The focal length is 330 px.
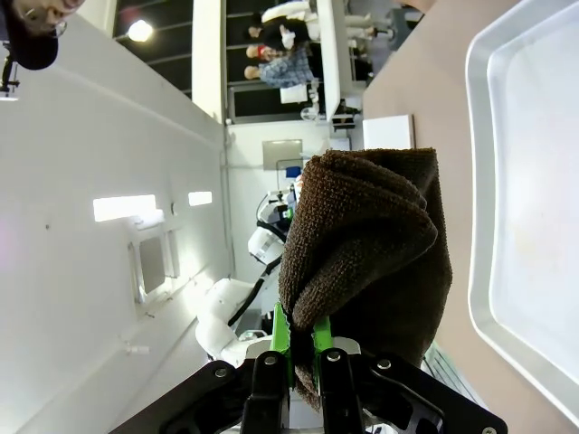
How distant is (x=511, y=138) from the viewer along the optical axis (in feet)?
0.98

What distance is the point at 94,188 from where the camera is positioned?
2230mm

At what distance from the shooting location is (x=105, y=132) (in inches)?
93.15

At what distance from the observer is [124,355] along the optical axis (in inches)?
93.21

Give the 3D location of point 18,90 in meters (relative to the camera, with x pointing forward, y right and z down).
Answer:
(1.377, -1.629, -0.798)

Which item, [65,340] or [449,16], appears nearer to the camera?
[449,16]

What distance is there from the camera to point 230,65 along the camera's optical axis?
17.198ft

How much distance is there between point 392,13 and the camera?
1.80 m

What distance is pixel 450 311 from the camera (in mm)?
490

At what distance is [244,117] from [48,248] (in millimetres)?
4692

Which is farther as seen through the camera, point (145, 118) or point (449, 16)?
point (145, 118)

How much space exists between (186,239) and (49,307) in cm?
239.3

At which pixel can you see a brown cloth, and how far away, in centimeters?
(370, 235), 12.3 centimeters

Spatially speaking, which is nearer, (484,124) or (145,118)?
(484,124)

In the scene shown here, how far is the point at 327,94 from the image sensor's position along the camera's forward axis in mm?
2128

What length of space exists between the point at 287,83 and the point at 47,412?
4.46 m

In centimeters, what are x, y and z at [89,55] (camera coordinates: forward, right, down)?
(204.4, -159.7, -133.8)

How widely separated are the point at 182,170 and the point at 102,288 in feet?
6.92
